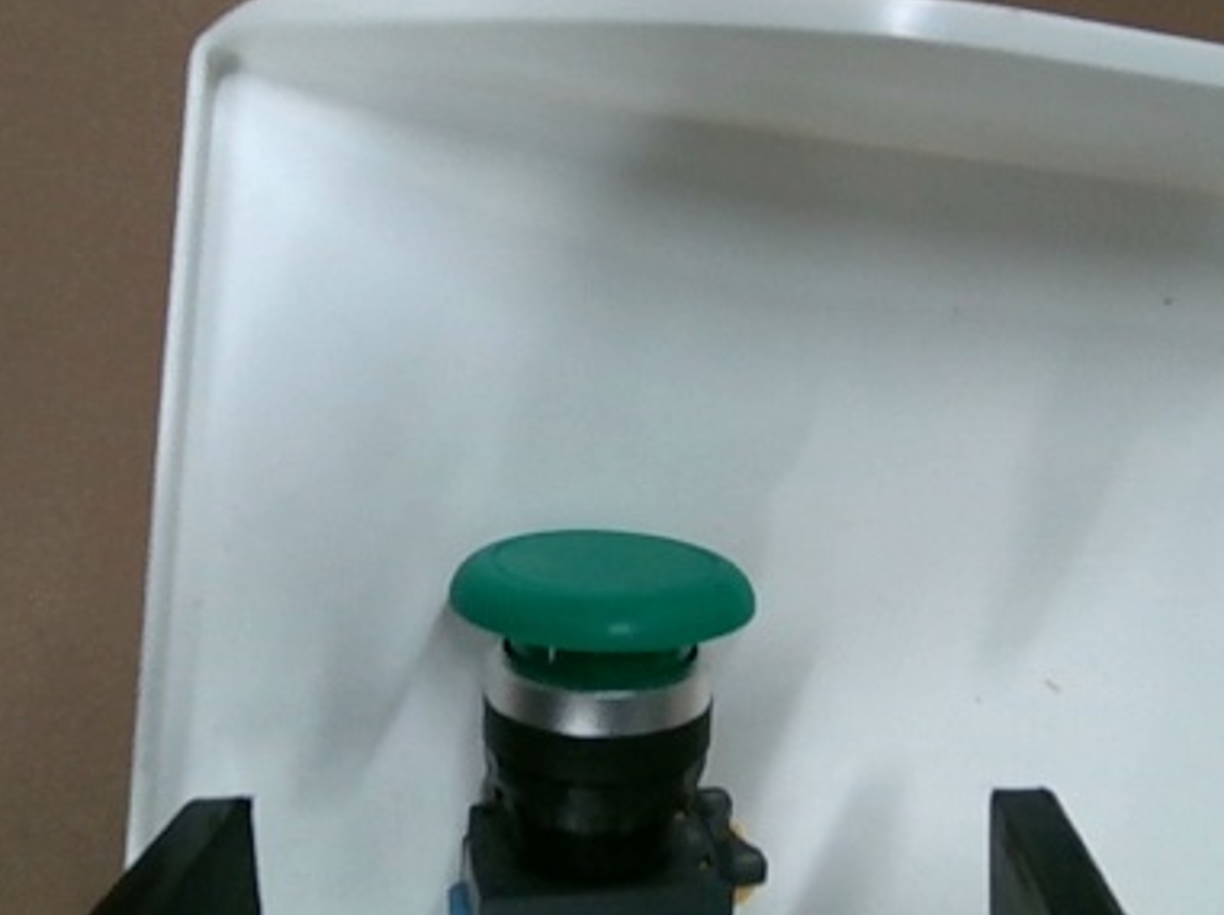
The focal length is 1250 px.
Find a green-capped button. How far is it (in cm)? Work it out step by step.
Position in the image: (579, 589)
Edge pixels: (451, 592), (753, 592)
Apparent size = 753 - 451 = 302 px
Real size ~ 4.1 cm
Distance from the camera = focal length * real size / apparent size = 1250 * 4.1 / 302 = 17.0 cm
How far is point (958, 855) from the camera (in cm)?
20.2
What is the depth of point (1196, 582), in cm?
20.3
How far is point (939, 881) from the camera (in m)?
0.202
